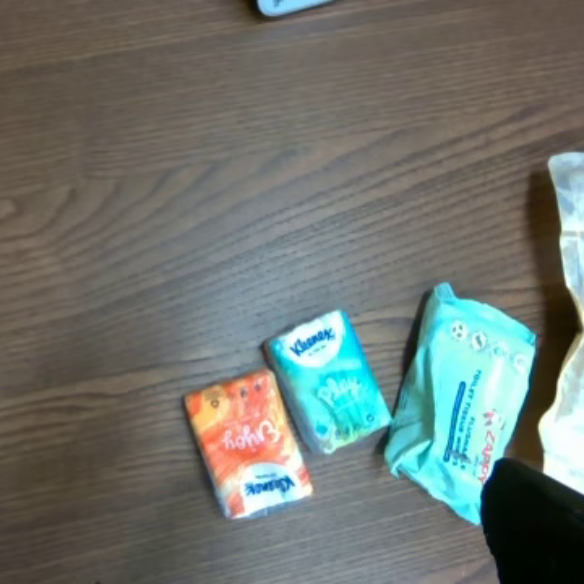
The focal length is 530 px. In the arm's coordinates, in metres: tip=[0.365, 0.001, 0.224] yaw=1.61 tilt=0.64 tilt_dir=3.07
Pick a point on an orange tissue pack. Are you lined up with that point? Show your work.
Orange tissue pack: pixel (237, 412)
Going straight down, the gripper lands at: (202, 417)
Offset right in the image ≈ 0.019 m
Offset up in the image ≈ 0.003 m
Image right, in the arm's axes = (cos(yaw), sin(yaw)) = (cos(1.61), sin(1.61)) = (-0.039, 0.999)
Image up, in the arm's axes = (-sin(yaw), cos(yaw)) = (-0.999, -0.039)
Move = offset right * image right + offset up * image up = 0.019 * (-0.039, 0.999) + 0.003 * (-0.999, -0.039) = (-0.004, 0.019) m
Goal = tip + move = (0.365, 0.001) + (-0.004, 0.019) = (0.361, 0.020) m
Distance to move = sqrt((-0.004)^2 + 0.019^2) = 0.019 m
Lined up (within 0.02 m)? 0.019 < 0.02, so yes
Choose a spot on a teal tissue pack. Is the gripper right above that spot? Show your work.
Teal tissue pack: pixel (317, 356)
Going straight down, the gripper lands at: (202, 417)
Offset right in the image ≈ 0.064 m
Offset up in the image ≈ 0.036 m
Image right, in the arm's axes = (cos(yaw), sin(yaw)) = (cos(1.61), sin(1.61)) = (-0.039, 0.999)
Image up, in the arm's axes = (-sin(yaw), cos(yaw)) = (-0.999, -0.039)
Move = offset right * image right + offset up * image up = 0.064 * (-0.039, 0.999) + 0.036 * (-0.999, -0.039) = (-0.038, 0.063) m
Goal = tip + move = (0.365, 0.001) + (-0.038, 0.063) = (0.327, 0.064) m
Distance to move = sqrt((-0.038)^2 + 0.063^2) = 0.074 m
Lined up (within 0.02 m)? 0.074 >= 0.02, so no
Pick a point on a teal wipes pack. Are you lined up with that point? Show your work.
Teal wipes pack: pixel (468, 378)
Going straight down, the gripper lands at: (202, 417)
Offset right in the image ≈ 0.159 m
Offset up in the image ≈ 0.024 m
Image right, in the arm's axes = (cos(yaw), sin(yaw)) = (cos(1.61), sin(1.61)) = (-0.039, 0.999)
Image up, in the arm's axes = (-sin(yaw), cos(yaw)) = (-0.999, -0.039)
Move = offset right * image right + offset up * image up = 0.159 * (-0.039, 0.999) + 0.024 * (-0.999, -0.039) = (-0.030, 0.158) m
Goal = tip + move = (0.365, 0.001) + (-0.030, 0.158) = (0.335, 0.159) m
Distance to move = sqrt((-0.030)^2 + 0.158^2) = 0.161 m
Lined up (within 0.02 m)? 0.161 >= 0.02, so no
